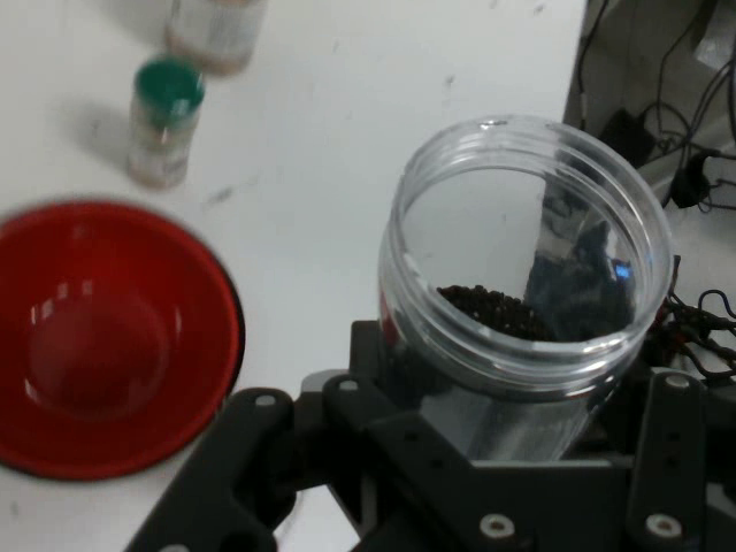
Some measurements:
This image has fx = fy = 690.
(1) From this photo, how wide is the green cap (centimetres)?
Solution: 3.6 centimeters
(2) What is the depth value of the green cap (centimetres)?
Solution: 37.4 centimeters
